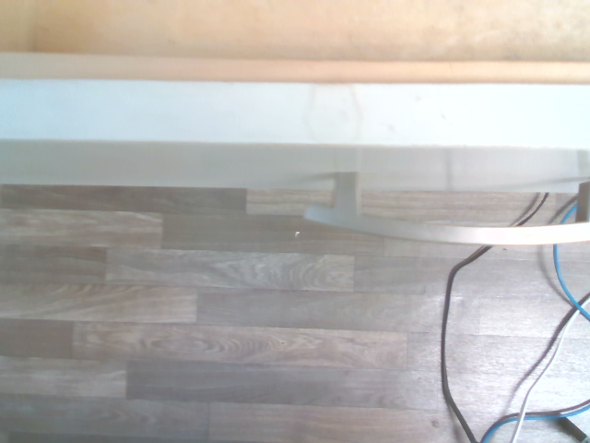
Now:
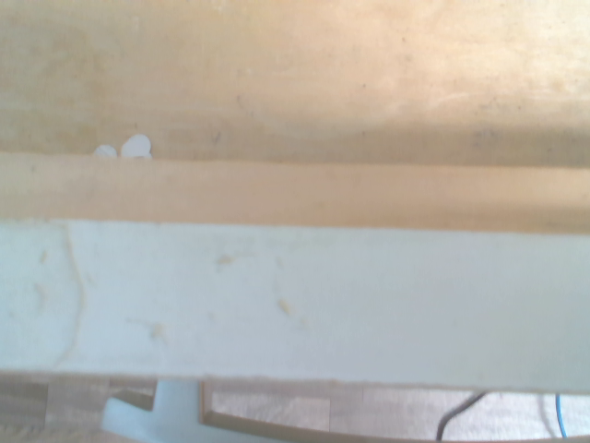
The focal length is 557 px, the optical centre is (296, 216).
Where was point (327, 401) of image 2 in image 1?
[352, 256]
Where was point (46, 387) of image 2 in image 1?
[105, 250]
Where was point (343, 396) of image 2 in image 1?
[366, 252]
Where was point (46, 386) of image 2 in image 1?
[105, 249]
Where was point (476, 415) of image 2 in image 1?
[482, 266]
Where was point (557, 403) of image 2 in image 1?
[554, 254]
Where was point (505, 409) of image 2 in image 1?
[508, 260]
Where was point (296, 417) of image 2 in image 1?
[325, 271]
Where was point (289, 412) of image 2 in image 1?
[318, 266]
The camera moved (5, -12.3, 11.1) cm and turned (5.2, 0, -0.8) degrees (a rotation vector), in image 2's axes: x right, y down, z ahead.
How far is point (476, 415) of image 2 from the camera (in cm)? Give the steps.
In image 1: (482, 266)
Lens distortion: small
Without the rotation = (482, 266) rotated by (-5.2, 0, 0.8) degrees = (483, 320)
Parallax in y = 320 - 415 = -95 px
Pixels from centre = 320 - 216 = 104 px
Depth = (focal length * move down - pixels from centre * move ahead) / parallax = (557 * (-12.3) - 104 * 11.1) / (-95) = (-6851.1 - 1154.4) / (-95) = -8005.5 / (-95) = 84.3 cm
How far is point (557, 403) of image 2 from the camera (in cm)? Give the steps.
In image 1: (554, 254)
Lens distortion: small
Without the rotation = (554, 254) rotated by (-5.2, 0, 0.8) degrees = (556, 309)
Parallax in y = 309 - 403 = -94 px
Pixels from centre = 309 - 216 = 93 px
Depth = (focal length * move down - pixels from centre * move ahead) / parallax = (557 * (-12.3) - 93 * 11.1) / (-94) = (-6851.1 - 1032.3) / (-94) = -7883.4 / (-94) = 83.9 cm
